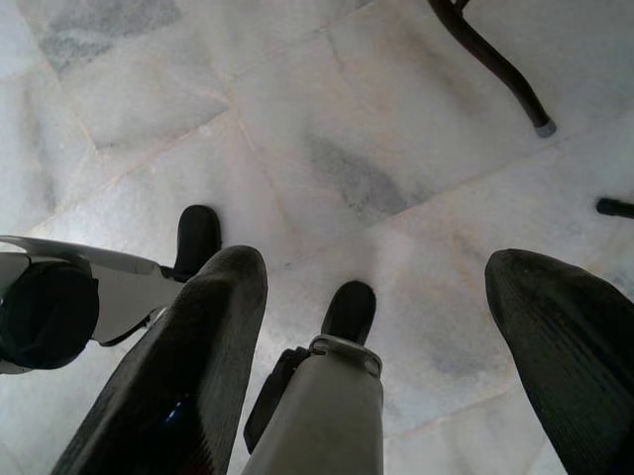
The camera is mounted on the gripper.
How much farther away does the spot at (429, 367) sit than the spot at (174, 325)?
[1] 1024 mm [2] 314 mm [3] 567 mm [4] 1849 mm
3
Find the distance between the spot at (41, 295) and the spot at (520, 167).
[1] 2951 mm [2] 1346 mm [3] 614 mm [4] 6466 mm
3
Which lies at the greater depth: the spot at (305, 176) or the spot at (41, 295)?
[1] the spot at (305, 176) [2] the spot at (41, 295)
1
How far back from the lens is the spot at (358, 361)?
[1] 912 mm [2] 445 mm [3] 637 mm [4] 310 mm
4
